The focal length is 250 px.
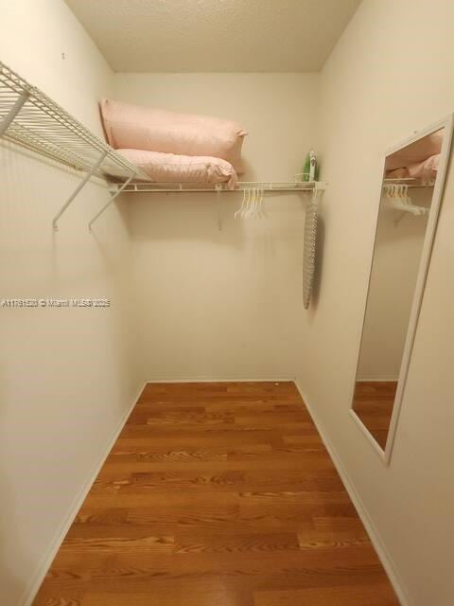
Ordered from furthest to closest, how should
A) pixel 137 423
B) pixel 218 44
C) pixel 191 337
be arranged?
pixel 191 337
pixel 137 423
pixel 218 44

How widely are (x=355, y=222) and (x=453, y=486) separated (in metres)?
1.17

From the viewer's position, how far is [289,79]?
184 cm

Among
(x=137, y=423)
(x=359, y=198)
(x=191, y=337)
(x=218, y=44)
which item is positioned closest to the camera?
(x=359, y=198)

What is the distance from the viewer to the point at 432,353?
2.78ft

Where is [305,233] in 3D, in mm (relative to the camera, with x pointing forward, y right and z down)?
(2025, 638, -568)

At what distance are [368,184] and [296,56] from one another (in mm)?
1173

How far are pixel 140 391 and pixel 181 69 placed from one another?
2.61 metres

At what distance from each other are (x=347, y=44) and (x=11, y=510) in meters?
2.74

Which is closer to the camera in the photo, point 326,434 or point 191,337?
point 326,434

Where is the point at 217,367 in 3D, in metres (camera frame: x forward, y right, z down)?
(2.43, -0.10, 0.63)

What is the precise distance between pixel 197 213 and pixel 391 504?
6.97 feet

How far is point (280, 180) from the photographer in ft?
6.56

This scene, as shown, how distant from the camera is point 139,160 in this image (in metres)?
1.64

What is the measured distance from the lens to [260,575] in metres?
1.06

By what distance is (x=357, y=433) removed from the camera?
1.36 m

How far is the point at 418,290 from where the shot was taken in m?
0.90

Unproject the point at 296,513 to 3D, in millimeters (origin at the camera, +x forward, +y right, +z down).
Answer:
(1287, 361, 1093)

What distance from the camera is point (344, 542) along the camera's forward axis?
1.16 m

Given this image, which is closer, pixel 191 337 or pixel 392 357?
pixel 392 357

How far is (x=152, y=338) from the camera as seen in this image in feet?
7.68

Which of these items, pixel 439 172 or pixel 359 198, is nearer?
pixel 439 172

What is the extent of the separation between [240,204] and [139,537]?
219cm
